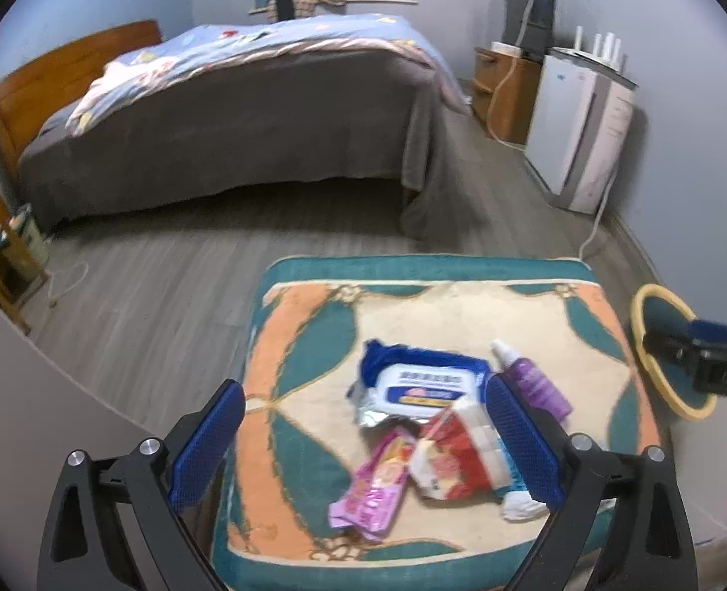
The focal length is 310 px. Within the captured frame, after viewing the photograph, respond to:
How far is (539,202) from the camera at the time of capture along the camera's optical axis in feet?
3.262

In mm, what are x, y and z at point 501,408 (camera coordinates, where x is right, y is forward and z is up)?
(48, 94, -39)

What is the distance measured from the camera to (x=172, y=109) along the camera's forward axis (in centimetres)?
62.8

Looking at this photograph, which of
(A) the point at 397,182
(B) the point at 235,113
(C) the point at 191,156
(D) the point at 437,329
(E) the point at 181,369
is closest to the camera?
(D) the point at 437,329

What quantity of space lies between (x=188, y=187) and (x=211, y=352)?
0.562 meters

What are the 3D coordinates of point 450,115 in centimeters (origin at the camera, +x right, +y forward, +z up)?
(54.7, 163.7, 113.4)

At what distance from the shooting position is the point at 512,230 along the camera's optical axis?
86.6 centimetres

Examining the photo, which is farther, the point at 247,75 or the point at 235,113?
the point at 235,113

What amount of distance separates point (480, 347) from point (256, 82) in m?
0.763

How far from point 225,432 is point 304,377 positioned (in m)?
0.236

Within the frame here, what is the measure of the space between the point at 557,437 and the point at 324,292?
1.114ft

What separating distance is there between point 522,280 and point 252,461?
16.23 inches

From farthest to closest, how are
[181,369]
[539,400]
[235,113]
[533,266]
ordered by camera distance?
[235,113], [181,369], [533,266], [539,400]

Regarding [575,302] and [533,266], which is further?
[533,266]

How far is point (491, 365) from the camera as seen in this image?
1.082 feet

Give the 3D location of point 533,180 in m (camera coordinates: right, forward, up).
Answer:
(0.726, 1.106, 0.493)

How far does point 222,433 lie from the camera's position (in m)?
0.086

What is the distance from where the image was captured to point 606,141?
0.720 m

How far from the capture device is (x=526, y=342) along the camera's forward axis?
1.137ft

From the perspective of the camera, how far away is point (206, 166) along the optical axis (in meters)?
0.760

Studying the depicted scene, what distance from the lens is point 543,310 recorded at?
1.222ft

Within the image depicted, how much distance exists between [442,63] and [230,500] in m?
0.919

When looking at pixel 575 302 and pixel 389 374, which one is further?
pixel 575 302
